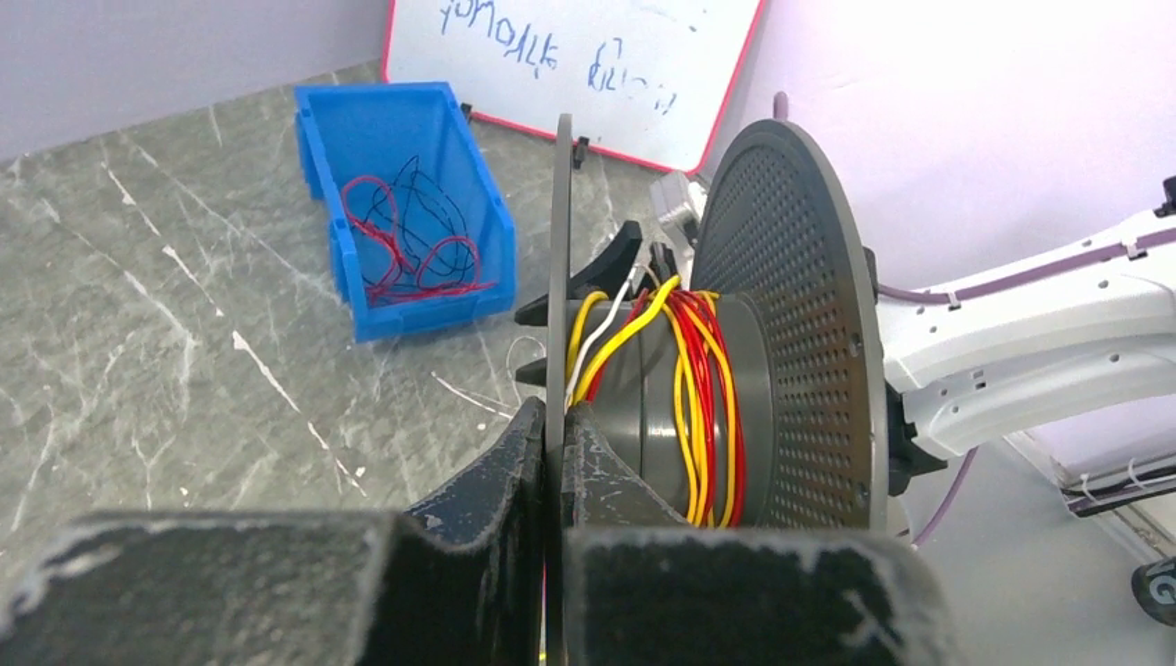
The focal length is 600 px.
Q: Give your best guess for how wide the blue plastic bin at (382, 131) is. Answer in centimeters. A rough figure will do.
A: 16cm.
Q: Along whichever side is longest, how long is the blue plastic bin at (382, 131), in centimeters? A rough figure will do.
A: 25cm.
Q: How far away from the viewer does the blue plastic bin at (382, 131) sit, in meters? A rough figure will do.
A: 0.63m.
